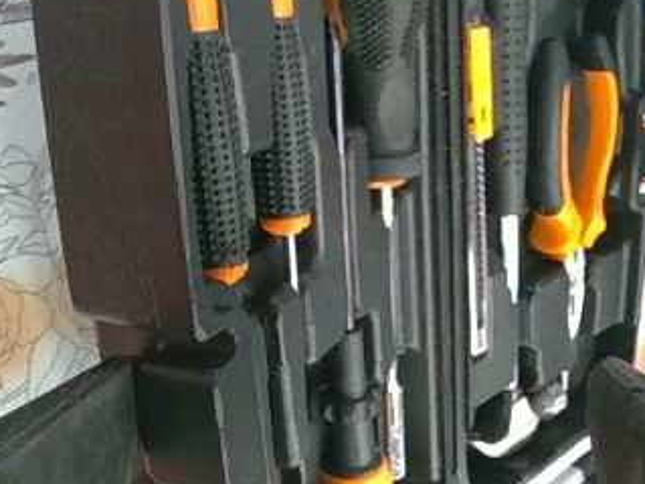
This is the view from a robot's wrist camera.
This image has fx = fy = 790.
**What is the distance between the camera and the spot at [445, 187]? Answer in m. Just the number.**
0.266

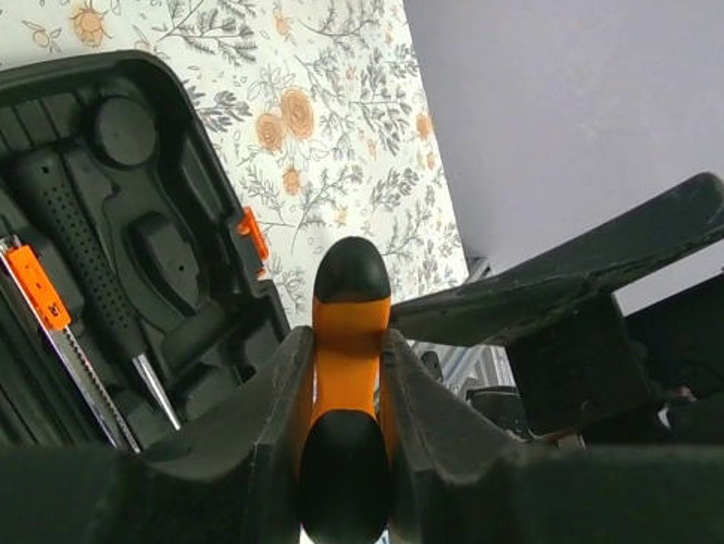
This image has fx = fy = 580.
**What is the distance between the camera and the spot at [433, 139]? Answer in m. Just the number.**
0.657

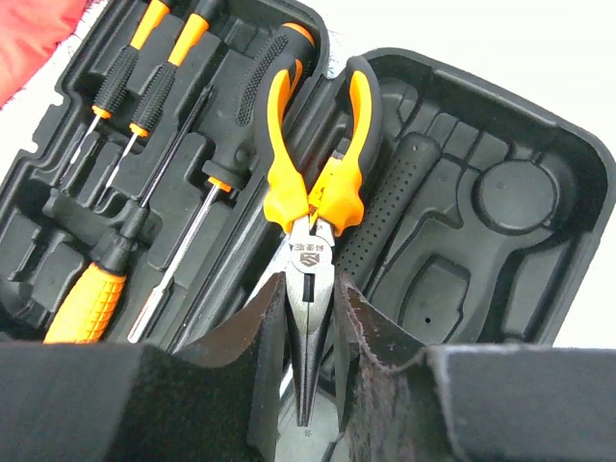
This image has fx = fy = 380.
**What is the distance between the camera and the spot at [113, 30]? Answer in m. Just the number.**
0.230

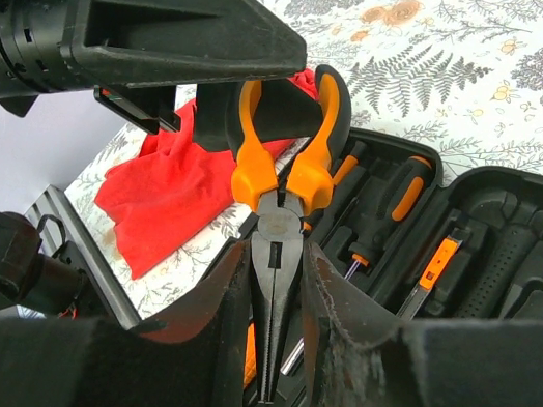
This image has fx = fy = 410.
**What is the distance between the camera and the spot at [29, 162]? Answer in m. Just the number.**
0.703

